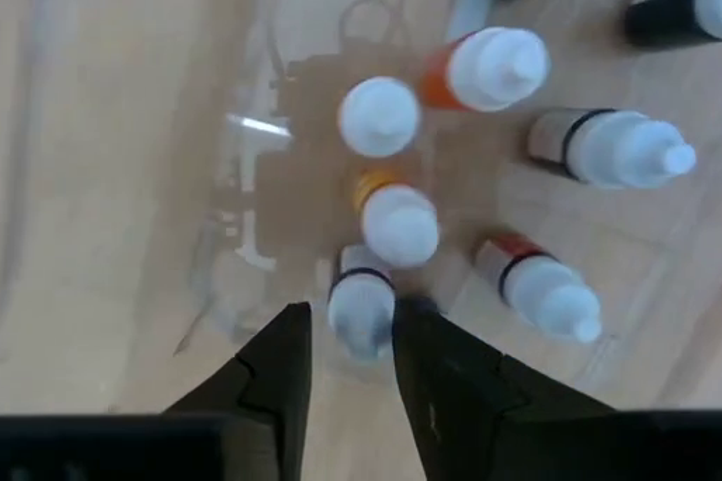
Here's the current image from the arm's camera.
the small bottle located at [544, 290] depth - 110 millimeters
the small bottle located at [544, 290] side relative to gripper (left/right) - right
